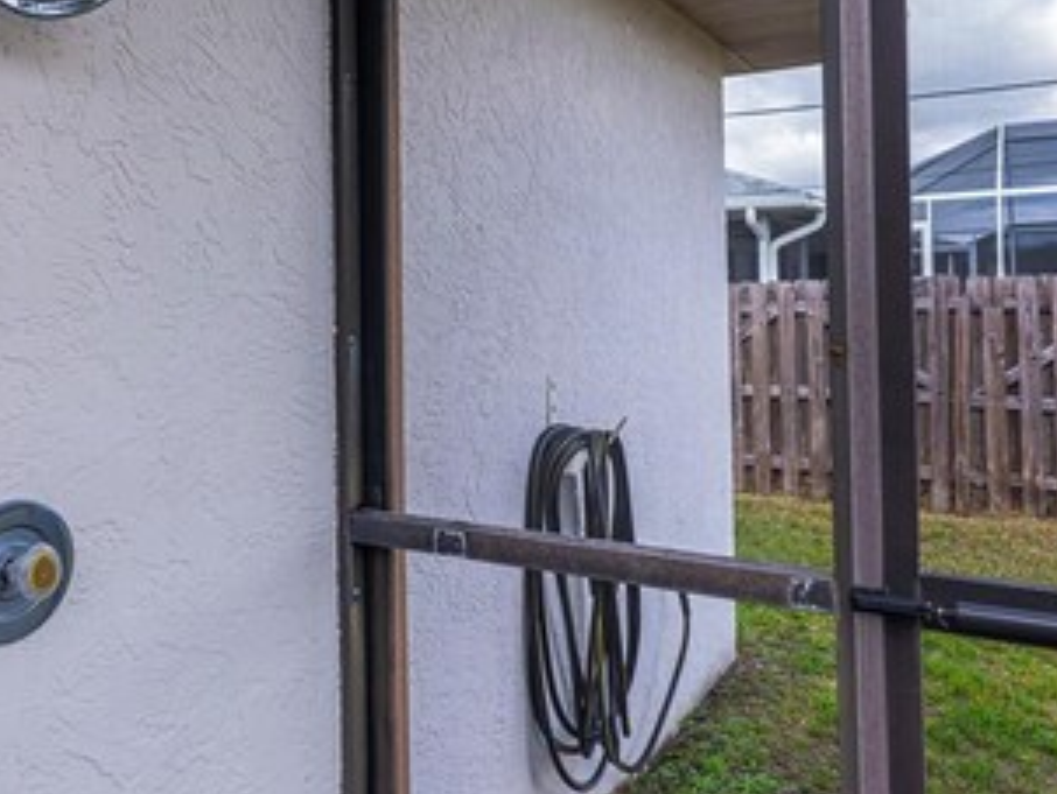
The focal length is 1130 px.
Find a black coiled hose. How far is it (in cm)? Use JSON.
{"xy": [589, 617], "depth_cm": 263.8}
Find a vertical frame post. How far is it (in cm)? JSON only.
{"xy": [348, 390], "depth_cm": 187.7}
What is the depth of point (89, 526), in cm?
149.2
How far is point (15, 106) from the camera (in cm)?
142.5
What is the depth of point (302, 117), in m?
1.829
